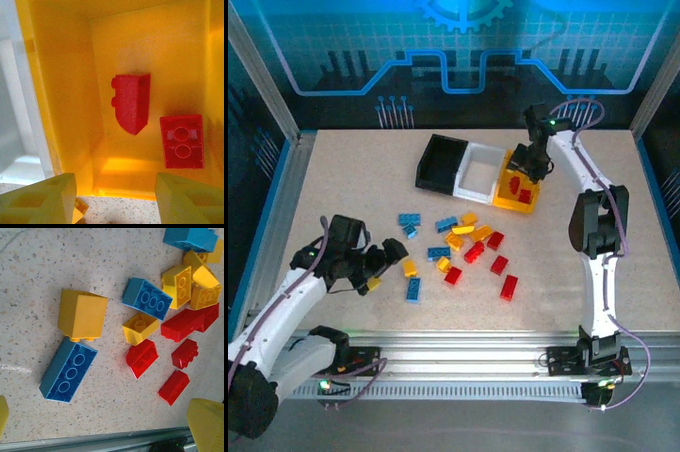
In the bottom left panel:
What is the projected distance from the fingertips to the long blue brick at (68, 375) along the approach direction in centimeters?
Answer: 8.3 cm.
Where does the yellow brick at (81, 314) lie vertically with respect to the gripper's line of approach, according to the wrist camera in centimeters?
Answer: Up: 2.1 cm.
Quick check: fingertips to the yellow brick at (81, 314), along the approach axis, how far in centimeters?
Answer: 7.9 cm.
